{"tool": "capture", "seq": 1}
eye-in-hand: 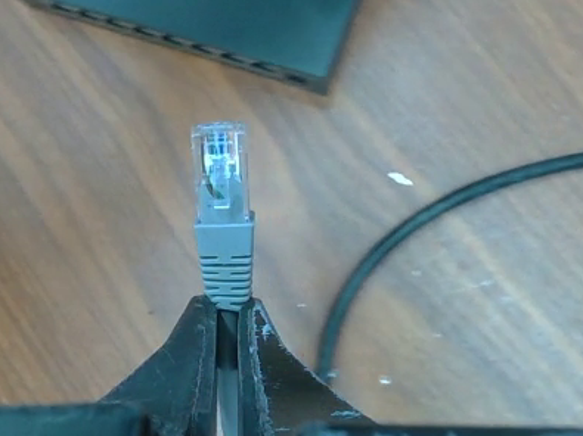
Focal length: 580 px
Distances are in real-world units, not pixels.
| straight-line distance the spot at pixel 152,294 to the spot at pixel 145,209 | 3.9 centimetres |
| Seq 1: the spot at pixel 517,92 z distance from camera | 25.2 centimetres |
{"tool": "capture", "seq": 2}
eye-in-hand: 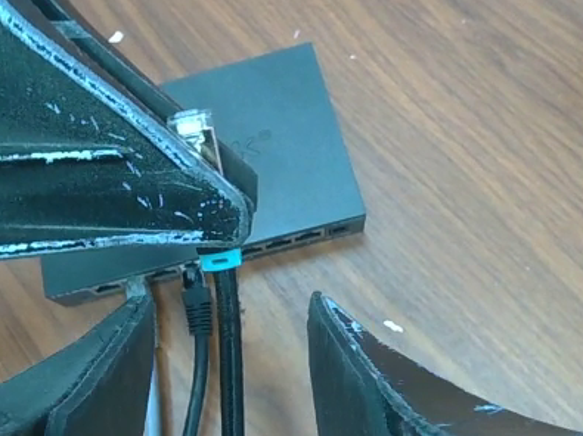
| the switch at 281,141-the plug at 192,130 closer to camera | The plug |
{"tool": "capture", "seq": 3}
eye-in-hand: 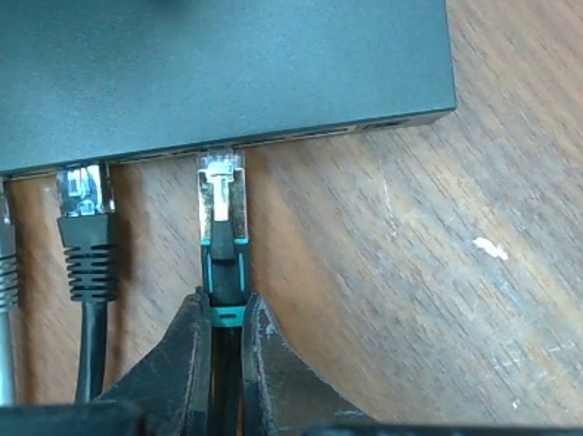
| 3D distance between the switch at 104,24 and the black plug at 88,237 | 4.9 centimetres |
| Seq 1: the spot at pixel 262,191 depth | 26.1 centimetres |
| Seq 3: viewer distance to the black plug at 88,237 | 13.5 centimetres |
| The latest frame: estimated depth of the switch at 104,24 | 12.5 centimetres |
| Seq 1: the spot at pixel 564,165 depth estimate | 24.3 centimetres |
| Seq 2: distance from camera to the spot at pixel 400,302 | 28.2 centimetres |
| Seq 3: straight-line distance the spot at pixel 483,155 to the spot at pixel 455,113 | 1.2 centimetres |
